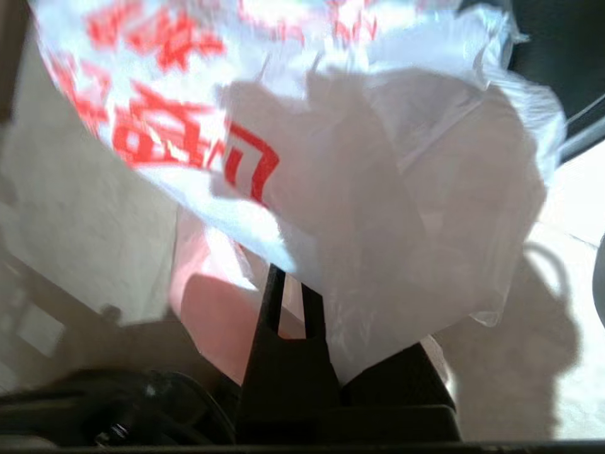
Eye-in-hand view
Q1. How far is pixel 75,268 from where the picture was taken in mm? Leave out the unit.
A1. 567

Q2. Please report the distance between the lens and pixel 109,401. Use mm. Leave out the unit.
A2. 318

Q3. Could you work out the distance between pixel 109,314 and pixel 109,401 in mm? Leave out the unit.
A3. 276

Q4. What is the direct line distance between pixel 593,235 and pixel 57,407 in mm? Leave out the unit.
A4. 505

Q5. For my depth test, please say which of pixel 109,314 and pixel 593,235 is the farther object.
A5. pixel 109,314

